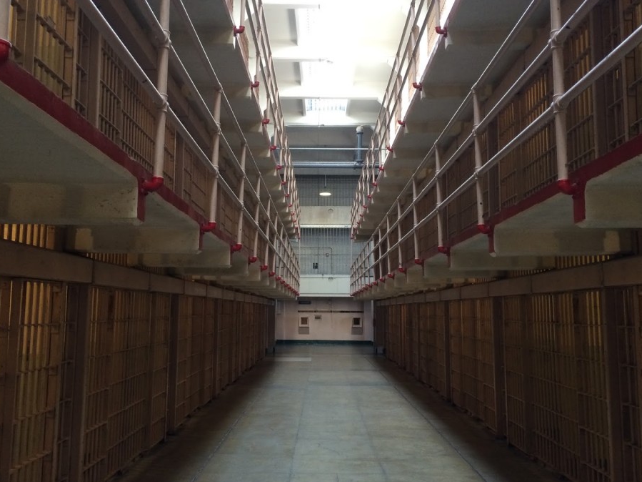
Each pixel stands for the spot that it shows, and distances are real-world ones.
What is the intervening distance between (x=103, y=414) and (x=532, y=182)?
172 inches

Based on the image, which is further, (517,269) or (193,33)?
(517,269)

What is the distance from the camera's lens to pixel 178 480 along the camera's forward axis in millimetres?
5636

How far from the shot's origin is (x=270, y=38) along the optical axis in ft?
47.6

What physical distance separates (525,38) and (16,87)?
4.96 m

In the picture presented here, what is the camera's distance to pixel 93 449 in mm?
5088

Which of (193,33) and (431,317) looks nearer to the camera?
(193,33)

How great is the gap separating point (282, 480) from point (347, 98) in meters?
13.1

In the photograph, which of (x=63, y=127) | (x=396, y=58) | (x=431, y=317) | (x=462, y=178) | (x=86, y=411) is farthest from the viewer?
(x=431, y=317)

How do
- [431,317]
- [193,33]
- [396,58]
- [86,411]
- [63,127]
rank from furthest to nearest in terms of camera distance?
[431,317]
[396,58]
[86,411]
[193,33]
[63,127]

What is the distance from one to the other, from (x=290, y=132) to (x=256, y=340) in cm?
904

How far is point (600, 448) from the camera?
4.94m

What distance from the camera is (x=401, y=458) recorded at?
6559mm

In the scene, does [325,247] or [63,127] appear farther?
[325,247]

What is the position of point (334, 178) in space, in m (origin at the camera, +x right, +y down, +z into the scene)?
(0.54, -2.48, 24.07)

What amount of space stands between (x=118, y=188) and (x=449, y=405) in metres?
8.30

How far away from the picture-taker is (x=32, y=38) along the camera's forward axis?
7.41 ft

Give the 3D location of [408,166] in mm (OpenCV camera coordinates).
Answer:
(1547, -1326, 10804)

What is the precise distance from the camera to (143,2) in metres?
3.03

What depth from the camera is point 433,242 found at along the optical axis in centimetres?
957

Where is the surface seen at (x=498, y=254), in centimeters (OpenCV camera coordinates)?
(124, 10, 428)

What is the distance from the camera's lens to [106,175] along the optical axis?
2.65 meters

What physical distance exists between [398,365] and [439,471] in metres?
10.3
